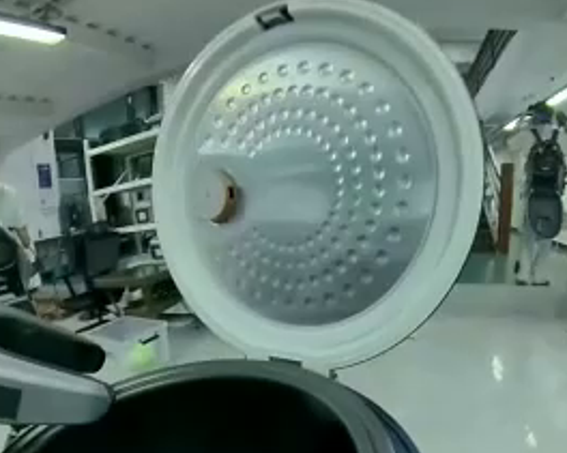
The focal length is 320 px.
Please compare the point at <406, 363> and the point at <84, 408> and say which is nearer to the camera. the point at <84, 408>
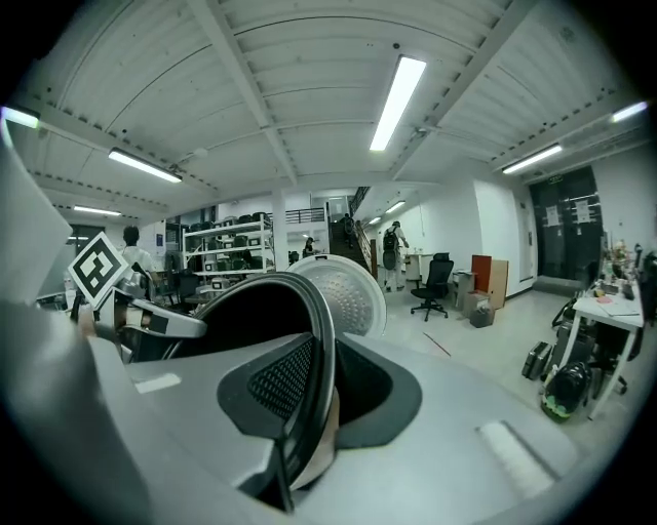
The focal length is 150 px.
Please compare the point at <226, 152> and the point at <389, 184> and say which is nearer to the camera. the point at <226, 152>
